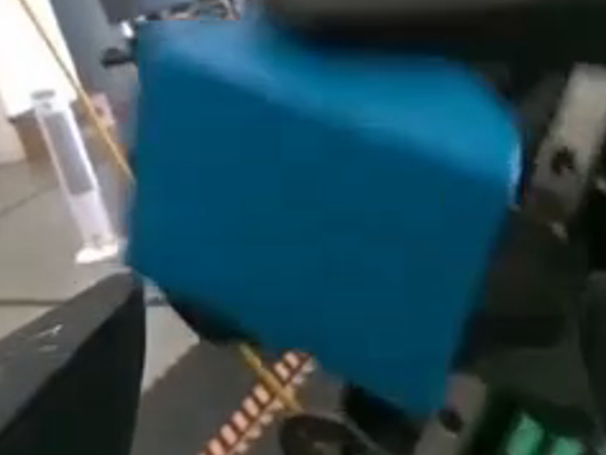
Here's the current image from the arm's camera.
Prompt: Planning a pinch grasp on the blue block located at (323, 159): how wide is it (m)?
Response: 0.038 metres.

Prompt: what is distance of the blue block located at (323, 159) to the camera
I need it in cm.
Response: 8.0 centimetres.

